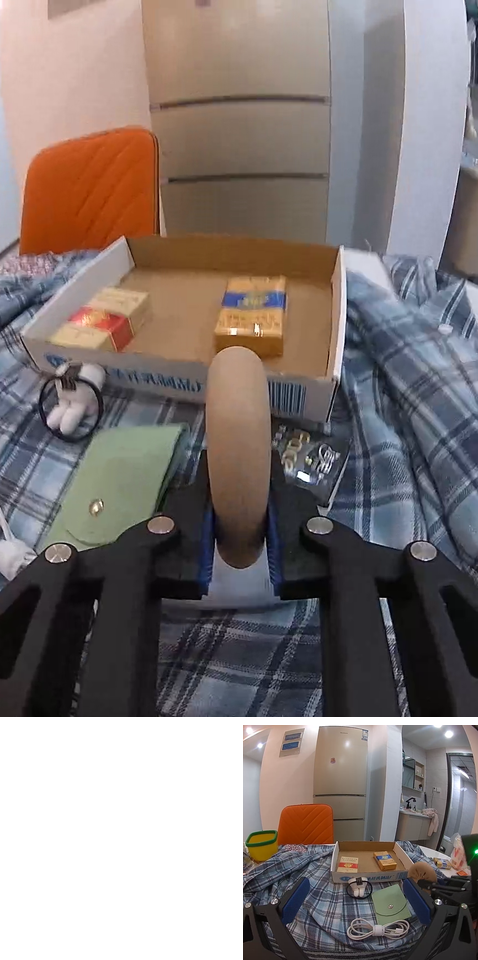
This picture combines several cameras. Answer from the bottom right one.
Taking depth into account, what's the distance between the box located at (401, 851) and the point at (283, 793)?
158.9 cm
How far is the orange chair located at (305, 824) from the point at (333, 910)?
47.9 cm
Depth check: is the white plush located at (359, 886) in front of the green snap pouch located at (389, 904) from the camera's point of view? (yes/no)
No
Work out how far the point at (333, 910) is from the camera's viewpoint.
19.5 cm
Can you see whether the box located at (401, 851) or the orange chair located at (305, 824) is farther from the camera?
The orange chair
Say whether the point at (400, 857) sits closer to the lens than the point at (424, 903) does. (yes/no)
No
